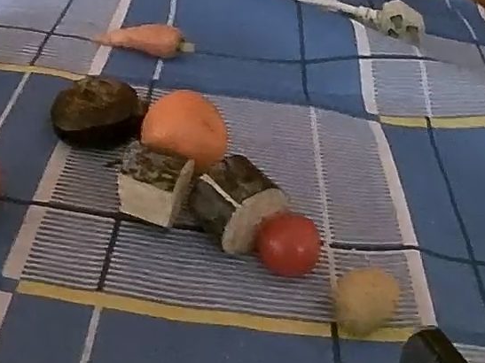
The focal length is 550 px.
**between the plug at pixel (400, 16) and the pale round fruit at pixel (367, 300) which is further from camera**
the plug

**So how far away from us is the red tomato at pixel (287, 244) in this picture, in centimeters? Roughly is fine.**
21 centimeters

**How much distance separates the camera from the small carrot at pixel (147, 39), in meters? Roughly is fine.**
0.34 meters

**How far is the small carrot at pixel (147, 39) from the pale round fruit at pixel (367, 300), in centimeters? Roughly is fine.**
22 centimeters

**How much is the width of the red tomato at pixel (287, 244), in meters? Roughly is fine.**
0.03 meters

